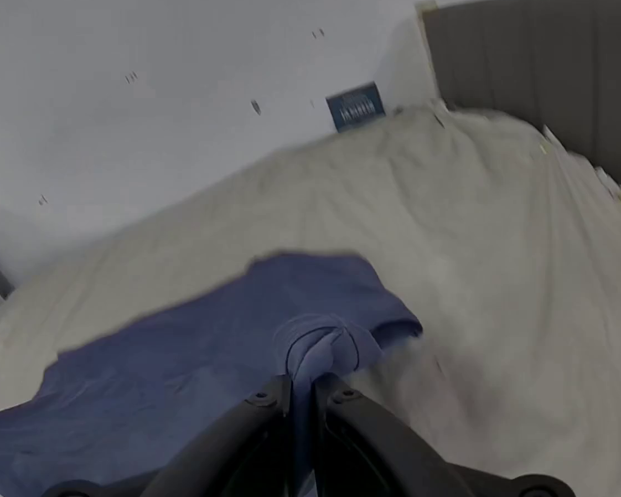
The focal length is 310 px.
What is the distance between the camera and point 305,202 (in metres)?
0.625

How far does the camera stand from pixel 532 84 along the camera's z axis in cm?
43.9

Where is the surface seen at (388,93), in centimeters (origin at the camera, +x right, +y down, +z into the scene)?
(26.6, -52.4, 96.5)

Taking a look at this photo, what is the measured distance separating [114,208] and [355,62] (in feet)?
3.385

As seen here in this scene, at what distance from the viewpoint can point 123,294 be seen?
0.609 meters

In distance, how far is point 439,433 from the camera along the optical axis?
0.231 m

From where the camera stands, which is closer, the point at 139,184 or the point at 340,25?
the point at 340,25

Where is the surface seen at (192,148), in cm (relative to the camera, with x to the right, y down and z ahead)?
(-40.4, -34.3, 99.2)

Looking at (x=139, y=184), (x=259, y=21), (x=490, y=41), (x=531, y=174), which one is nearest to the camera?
(x=531, y=174)

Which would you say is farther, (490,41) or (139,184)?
(139,184)

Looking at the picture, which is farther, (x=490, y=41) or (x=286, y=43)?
(x=286, y=43)

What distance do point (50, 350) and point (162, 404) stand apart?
461 millimetres

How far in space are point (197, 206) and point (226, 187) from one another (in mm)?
106

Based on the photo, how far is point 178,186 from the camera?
105.9 cm

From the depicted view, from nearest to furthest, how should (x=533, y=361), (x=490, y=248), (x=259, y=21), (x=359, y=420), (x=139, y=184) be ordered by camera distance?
1. (x=359, y=420)
2. (x=533, y=361)
3. (x=490, y=248)
4. (x=259, y=21)
5. (x=139, y=184)

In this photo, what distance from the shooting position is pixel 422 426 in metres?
0.242

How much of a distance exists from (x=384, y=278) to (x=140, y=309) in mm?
449

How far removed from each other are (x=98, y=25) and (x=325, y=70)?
78.4 centimetres

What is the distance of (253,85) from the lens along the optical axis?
909 millimetres

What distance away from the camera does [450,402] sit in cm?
24.9

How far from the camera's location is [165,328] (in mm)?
435

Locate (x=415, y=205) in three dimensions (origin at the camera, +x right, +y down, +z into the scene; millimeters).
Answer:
(166, -68, 477)

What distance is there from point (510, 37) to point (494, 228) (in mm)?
407
